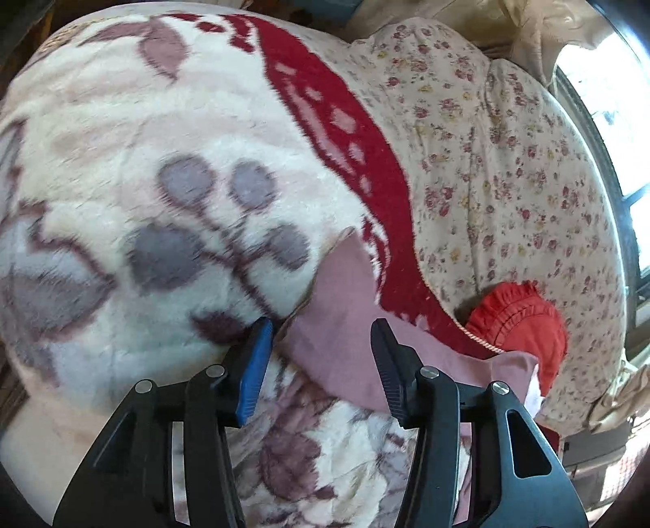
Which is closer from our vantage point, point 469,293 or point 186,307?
point 186,307

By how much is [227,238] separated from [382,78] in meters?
0.535

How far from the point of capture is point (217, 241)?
9.0 centimetres

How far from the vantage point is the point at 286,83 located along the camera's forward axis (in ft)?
0.440

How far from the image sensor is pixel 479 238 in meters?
0.425

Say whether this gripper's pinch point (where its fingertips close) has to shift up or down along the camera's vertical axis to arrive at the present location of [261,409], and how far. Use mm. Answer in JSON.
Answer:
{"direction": "down", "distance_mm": 53}

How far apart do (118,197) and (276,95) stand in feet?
0.358

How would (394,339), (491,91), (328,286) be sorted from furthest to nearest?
(491,91) > (328,286) > (394,339)

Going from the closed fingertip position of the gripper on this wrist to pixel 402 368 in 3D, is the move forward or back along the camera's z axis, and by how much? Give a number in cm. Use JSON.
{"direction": "back", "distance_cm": 5.0}

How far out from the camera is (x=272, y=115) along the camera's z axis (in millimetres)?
119

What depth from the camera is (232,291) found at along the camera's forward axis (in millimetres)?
96

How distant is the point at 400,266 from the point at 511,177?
0.394 m

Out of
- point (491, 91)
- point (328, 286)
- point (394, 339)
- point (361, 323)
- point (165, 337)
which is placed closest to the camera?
point (165, 337)

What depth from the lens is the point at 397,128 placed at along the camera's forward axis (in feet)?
1.120

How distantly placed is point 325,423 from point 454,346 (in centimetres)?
25.5

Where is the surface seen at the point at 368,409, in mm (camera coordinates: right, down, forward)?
(42, 128, 195)

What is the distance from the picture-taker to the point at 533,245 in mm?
417

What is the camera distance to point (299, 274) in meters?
0.122

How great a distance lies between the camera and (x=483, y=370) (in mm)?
301

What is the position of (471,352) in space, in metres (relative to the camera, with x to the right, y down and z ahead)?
(0.250, 0.144, 0.346)

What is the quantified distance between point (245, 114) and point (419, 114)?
44.1 centimetres

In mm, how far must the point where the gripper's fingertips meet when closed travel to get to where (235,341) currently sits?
48

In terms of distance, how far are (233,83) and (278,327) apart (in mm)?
132

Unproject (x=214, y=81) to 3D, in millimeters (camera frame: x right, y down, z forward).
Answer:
(-55, -96, 95)

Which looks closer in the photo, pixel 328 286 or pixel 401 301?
pixel 328 286

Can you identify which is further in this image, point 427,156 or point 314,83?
point 427,156

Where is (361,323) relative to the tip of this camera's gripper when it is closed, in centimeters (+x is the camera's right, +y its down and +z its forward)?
(2.8, 0.5, 3.8)
